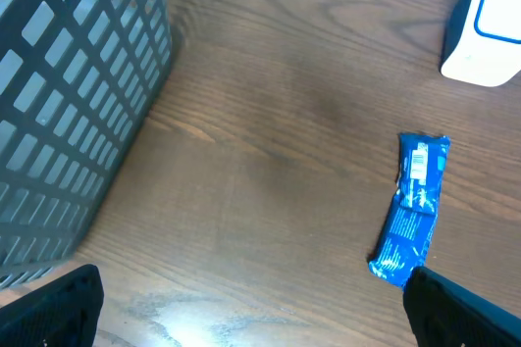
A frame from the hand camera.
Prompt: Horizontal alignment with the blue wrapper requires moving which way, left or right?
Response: right

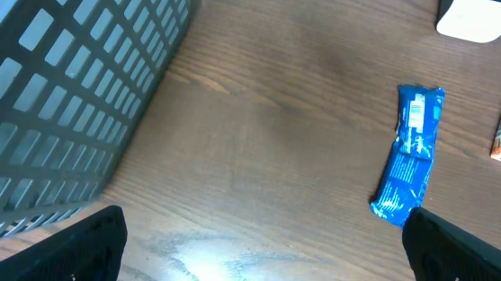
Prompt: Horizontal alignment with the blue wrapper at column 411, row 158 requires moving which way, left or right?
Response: right

